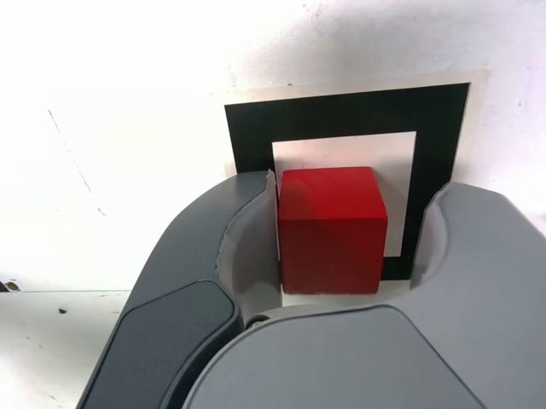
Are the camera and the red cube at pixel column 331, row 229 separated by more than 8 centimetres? Yes.
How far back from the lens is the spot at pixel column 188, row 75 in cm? Around 13 centimetres.
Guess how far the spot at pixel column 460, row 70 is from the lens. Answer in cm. Close to 13 centimetres.
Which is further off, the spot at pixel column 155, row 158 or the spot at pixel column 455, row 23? The spot at pixel column 155, row 158.
